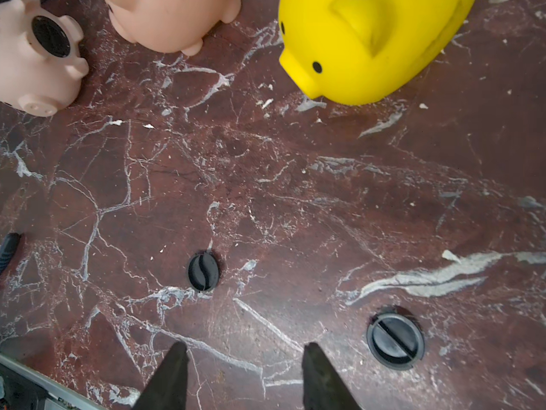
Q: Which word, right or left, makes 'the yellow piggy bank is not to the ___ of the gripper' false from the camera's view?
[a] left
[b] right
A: [b] right
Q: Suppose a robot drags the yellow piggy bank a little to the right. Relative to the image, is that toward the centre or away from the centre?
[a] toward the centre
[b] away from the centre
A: [b] away from the centre
